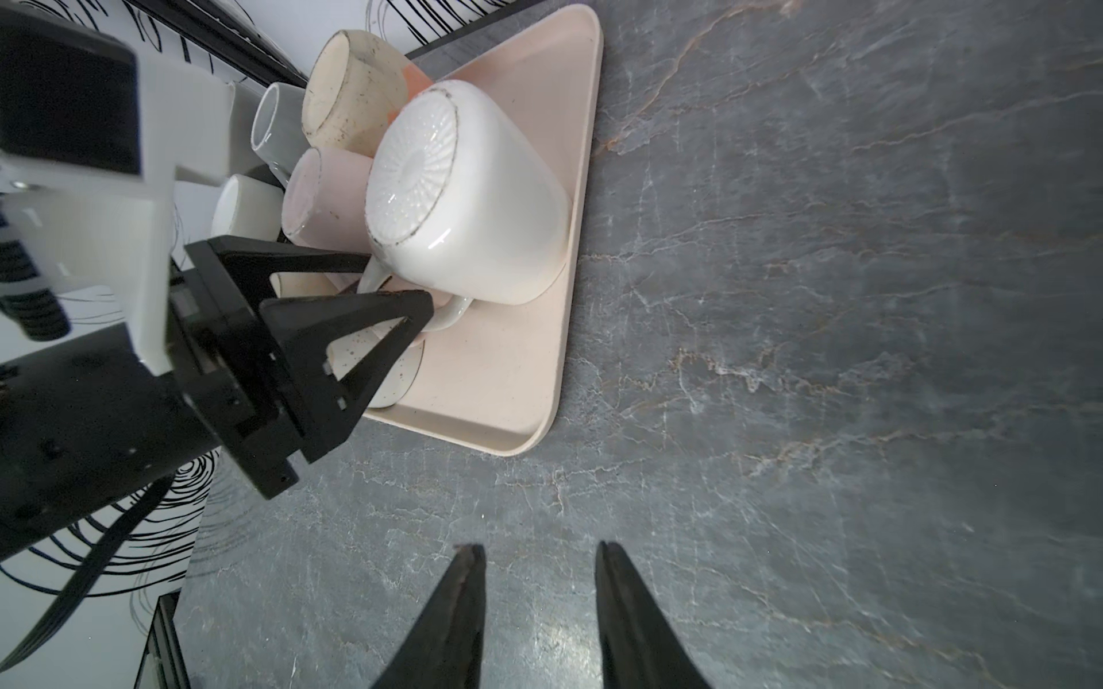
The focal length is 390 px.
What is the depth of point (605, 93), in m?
0.236
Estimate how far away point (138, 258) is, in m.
0.117
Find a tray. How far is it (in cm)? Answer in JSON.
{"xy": [496, 369], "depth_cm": 24.7}
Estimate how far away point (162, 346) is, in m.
0.129
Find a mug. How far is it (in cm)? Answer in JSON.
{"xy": [477, 202], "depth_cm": 16.5}
